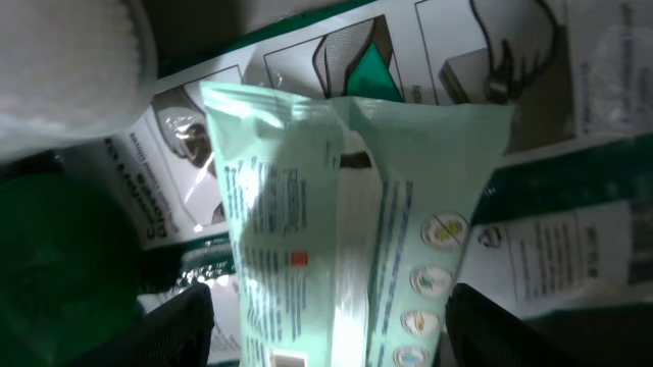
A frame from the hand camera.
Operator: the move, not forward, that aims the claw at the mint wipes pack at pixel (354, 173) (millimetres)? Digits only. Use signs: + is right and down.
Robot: +8, -35
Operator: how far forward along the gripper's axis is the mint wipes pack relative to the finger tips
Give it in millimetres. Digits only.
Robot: 11
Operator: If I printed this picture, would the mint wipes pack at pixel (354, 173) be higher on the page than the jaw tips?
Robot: yes
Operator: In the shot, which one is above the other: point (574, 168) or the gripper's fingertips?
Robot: point (574, 168)
